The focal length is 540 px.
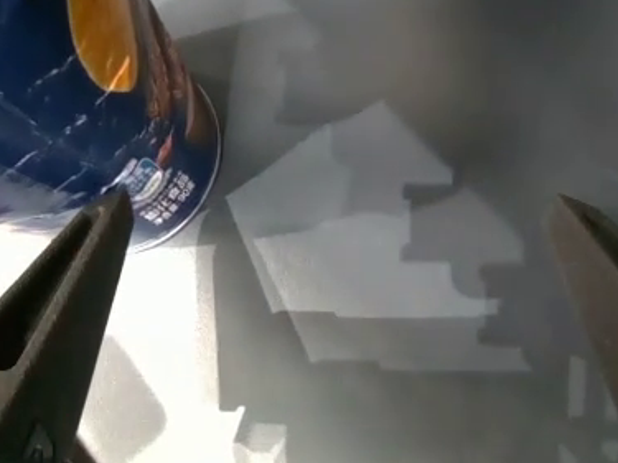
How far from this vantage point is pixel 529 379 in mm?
161

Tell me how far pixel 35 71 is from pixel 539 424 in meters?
0.156

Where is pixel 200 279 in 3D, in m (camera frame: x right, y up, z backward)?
(-0.035, -0.015, -0.173)

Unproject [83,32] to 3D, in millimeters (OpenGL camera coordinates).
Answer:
(-35, 31, -81)

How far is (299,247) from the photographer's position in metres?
0.171

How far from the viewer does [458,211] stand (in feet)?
0.564

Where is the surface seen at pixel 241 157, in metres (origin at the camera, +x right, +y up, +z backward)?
(-0.023, 0.025, -0.179)

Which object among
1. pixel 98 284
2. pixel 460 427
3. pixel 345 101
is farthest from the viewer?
pixel 345 101

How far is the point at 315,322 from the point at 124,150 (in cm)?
8.1

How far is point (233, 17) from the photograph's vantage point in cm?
19.0

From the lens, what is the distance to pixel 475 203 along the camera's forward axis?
0.172m

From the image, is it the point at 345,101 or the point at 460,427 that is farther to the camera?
the point at 345,101

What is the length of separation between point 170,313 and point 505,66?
0.138 m

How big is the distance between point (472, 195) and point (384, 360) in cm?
5.9

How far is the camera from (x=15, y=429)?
0.230 ft

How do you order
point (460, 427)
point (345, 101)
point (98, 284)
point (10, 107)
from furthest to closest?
point (345, 101)
point (460, 427)
point (98, 284)
point (10, 107)

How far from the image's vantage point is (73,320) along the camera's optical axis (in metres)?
0.087

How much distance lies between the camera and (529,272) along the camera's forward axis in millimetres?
167

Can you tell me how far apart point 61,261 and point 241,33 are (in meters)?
0.122

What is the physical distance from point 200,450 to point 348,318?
0.060 meters

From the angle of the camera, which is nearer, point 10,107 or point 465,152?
point 10,107

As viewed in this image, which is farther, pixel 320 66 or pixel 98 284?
pixel 320 66

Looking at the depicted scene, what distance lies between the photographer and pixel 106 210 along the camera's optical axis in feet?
0.362
